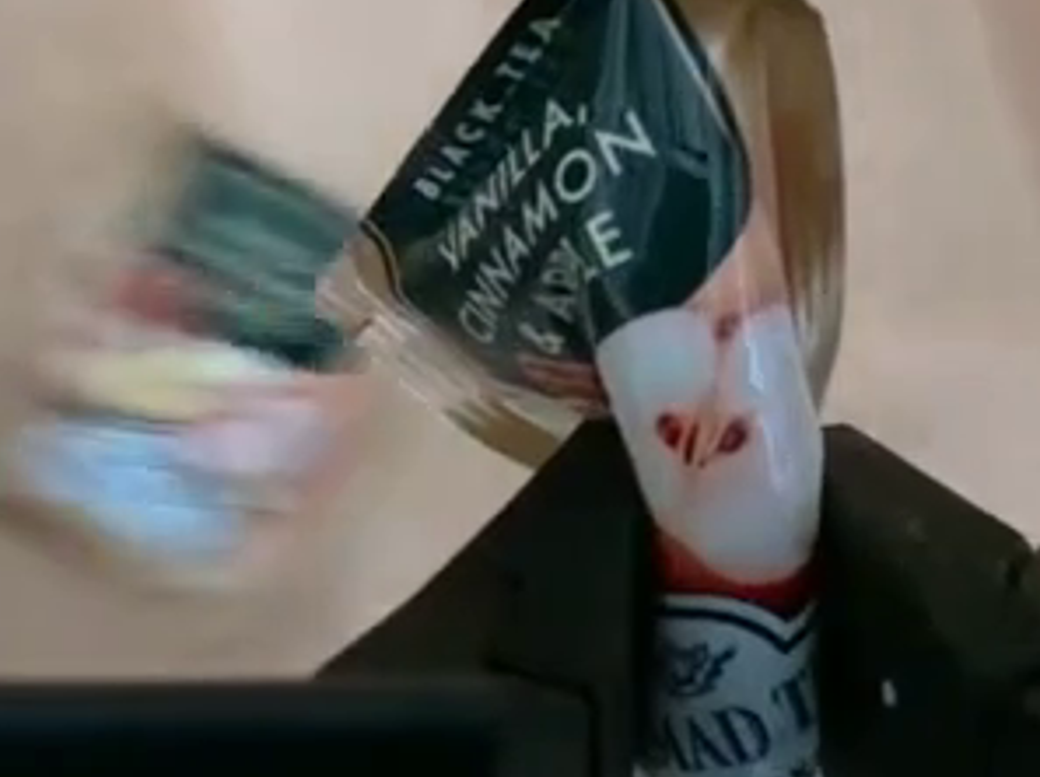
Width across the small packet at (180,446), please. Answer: About 0.055 m.
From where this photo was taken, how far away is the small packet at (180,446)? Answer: About 0.192 m.
